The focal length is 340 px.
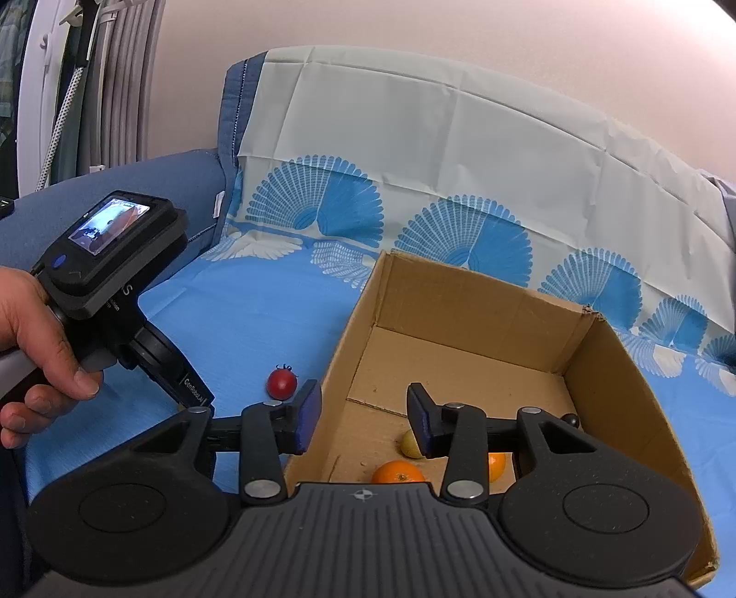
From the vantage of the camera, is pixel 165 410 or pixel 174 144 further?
pixel 174 144

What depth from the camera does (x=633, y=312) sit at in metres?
0.597

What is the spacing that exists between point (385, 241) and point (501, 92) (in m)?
0.382

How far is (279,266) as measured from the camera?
566mm

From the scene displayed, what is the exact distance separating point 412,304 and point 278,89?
1.725 feet

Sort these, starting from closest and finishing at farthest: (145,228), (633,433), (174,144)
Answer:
(145,228) → (633,433) → (174,144)

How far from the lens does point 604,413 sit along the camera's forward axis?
0.288 m

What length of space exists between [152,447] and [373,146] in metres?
0.627

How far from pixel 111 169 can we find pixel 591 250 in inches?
35.49

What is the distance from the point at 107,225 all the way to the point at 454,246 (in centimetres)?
57.3

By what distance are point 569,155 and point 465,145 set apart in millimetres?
218

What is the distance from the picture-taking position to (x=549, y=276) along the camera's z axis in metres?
0.619

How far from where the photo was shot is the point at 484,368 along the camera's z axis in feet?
1.307

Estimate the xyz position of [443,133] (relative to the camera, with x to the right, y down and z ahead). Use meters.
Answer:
(0.145, -0.325, 0.568)

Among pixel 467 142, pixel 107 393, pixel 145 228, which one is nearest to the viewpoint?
pixel 145 228

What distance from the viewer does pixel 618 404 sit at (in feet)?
0.882

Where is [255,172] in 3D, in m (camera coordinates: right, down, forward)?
(-0.218, -0.270, 0.621)

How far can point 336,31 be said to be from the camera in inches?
24.82

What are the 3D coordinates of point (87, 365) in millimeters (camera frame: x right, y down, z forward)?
(-175, 36, 162)

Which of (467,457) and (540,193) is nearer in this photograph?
(467,457)

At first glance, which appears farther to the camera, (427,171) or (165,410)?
(427,171)

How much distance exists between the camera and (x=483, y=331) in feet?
1.340

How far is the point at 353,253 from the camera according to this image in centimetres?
65.9
